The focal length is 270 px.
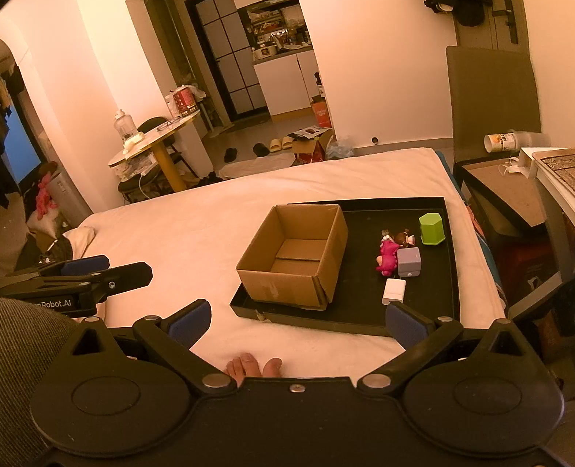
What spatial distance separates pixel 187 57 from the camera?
2905mm

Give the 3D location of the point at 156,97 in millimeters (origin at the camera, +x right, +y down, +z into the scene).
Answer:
(-996, -1025, 1695)

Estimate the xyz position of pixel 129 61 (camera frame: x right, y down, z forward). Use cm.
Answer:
(-122.3, -131.0, 150.0)

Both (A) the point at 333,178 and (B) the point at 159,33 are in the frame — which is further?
(B) the point at 159,33

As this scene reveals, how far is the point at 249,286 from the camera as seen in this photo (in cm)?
49.5

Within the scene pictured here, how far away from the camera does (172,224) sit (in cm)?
91.5

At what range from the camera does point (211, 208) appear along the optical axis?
906mm

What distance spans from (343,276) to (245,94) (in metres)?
3.379

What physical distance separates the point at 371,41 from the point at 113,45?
189.2 centimetres

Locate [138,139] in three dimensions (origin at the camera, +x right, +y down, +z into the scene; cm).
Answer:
(-76.0, -47.6, 116.7)

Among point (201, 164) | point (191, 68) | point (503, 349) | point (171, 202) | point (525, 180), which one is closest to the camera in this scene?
point (503, 349)

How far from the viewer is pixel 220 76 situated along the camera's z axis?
3.109 meters

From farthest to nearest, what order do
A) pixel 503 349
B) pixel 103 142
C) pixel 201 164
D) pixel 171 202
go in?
1. pixel 201 164
2. pixel 103 142
3. pixel 171 202
4. pixel 503 349

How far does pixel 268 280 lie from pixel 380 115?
5.166ft

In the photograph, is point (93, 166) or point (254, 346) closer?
point (254, 346)

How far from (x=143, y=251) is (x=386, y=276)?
77.7 centimetres

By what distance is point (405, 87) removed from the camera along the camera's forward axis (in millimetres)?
1426

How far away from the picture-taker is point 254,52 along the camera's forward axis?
248.5 cm

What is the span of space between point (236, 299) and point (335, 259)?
8.49 inches

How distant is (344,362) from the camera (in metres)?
0.405

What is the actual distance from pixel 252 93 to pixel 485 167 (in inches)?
125.99

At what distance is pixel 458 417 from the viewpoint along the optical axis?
0.120 feet

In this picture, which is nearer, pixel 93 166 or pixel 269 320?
pixel 269 320
